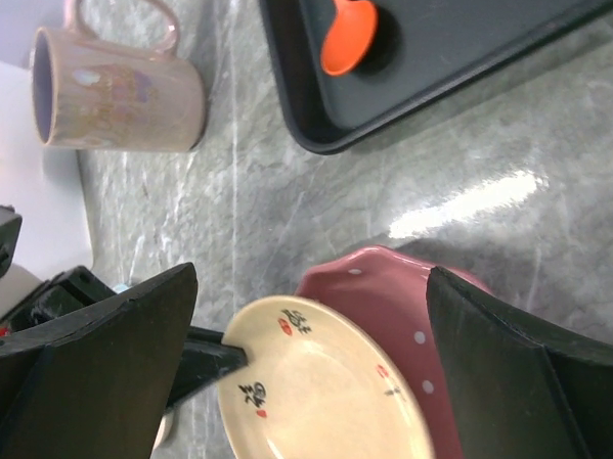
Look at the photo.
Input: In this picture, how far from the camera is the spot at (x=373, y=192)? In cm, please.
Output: 22.8 cm.
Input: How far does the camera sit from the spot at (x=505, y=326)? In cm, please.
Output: 8.6 cm.
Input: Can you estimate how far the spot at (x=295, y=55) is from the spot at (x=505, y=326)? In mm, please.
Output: 213 mm.
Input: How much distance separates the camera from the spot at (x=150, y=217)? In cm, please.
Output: 46.9 cm.
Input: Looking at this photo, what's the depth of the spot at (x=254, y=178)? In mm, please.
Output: 312 mm.
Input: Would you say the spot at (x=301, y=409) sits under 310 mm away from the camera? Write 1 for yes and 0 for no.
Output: 1
